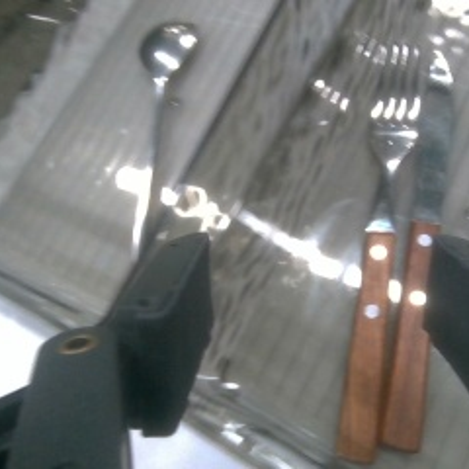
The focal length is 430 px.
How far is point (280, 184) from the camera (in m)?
0.23
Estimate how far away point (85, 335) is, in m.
0.07
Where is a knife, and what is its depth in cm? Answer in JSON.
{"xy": [403, 417], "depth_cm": 17.2}
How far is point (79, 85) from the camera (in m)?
0.28
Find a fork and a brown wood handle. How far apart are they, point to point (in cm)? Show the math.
Fork: at (395, 112), depth ~ 23.2 cm
Brown wood handle: at (358, 442), depth ~ 17.3 cm
Gap in the image plane ~ 15.5 cm
Depth gap = 23.2 - 17.3 = 5.9 cm
Total distance = sqrt(gap in the image plane**2 + depth gap**2) = sqrt(15.5**2 + 5.9**2) = 16.6 cm
